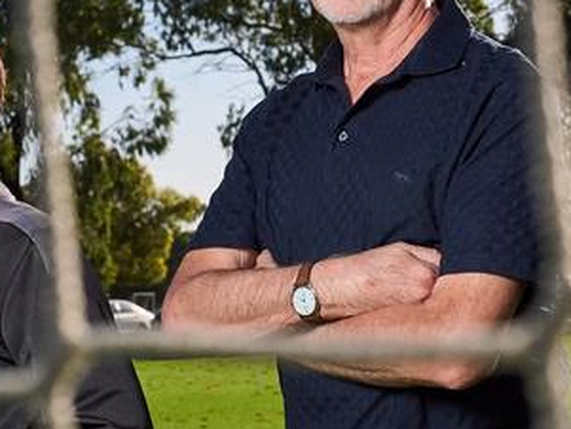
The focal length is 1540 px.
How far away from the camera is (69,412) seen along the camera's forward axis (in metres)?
0.92

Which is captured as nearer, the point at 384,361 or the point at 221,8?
the point at 384,361

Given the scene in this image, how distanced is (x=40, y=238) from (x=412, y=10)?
12.3 inches

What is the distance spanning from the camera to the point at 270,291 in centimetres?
103

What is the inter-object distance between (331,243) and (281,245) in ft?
0.19

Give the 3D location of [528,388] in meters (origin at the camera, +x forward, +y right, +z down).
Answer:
(0.96, 0.15, 0.11)

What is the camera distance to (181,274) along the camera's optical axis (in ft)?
3.71

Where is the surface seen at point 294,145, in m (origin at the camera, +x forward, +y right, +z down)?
(1.09, 0.01, -0.05)

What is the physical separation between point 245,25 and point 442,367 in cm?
730

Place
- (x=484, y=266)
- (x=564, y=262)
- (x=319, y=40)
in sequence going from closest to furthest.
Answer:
(x=564, y=262)
(x=484, y=266)
(x=319, y=40)

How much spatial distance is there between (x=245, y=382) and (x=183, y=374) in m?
1.04

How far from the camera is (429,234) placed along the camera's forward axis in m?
1.02

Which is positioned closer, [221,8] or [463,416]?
[463,416]

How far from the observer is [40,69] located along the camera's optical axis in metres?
0.88

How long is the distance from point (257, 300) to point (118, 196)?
325 inches

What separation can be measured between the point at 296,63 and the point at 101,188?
1.51 meters

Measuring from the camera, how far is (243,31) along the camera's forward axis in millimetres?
8154

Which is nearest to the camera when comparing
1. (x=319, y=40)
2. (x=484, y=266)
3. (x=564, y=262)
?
(x=564, y=262)

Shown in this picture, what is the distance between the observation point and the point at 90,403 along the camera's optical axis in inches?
39.0

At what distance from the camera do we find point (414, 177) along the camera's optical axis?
1013 millimetres

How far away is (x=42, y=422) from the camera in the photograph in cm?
99

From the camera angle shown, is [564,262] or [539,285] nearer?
[564,262]

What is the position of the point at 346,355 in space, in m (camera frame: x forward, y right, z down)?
(0.79, 0.03, 0.07)
